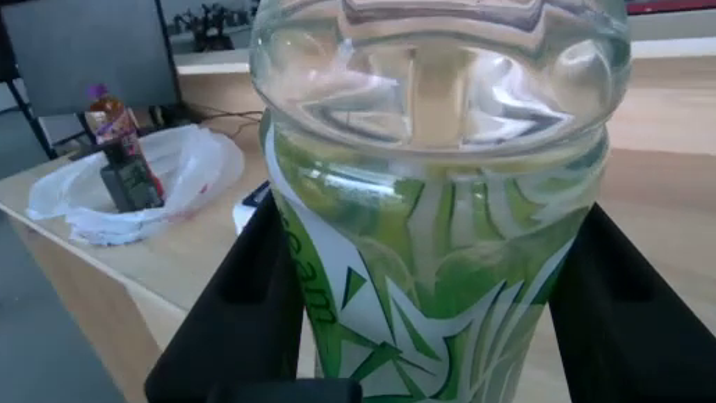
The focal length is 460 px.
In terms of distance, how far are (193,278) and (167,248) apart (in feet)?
0.369

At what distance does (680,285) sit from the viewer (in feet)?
1.149

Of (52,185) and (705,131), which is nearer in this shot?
(705,131)

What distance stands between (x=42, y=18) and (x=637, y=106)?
141.4cm

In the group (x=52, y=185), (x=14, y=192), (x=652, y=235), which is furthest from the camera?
(x=14, y=192)

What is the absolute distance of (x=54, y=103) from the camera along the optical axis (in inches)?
52.01

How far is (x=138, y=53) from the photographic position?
3.555 ft

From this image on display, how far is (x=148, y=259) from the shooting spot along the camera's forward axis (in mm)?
632

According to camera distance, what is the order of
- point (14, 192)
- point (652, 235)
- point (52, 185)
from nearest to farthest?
point (652, 235) < point (52, 185) < point (14, 192)

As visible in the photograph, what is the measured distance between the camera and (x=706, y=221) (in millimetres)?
397

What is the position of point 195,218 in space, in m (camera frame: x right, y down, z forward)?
(-0.245, 0.026, 0.710)

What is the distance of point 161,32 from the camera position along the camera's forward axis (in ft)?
3.391

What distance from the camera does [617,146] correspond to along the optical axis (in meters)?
0.540

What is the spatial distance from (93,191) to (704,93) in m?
0.973

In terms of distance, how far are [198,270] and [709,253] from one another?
21.03 inches

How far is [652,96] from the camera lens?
19.17 inches

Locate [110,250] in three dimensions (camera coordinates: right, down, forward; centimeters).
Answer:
(-35.2, 7.0, 67.8)

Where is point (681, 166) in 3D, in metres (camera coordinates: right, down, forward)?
(0.358, -0.039, 0.475)

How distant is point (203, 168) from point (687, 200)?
2.283ft

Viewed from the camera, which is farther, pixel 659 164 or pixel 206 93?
pixel 206 93

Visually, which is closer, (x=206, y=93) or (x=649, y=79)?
(x=649, y=79)

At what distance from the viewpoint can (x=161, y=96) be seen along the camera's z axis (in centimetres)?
110.1
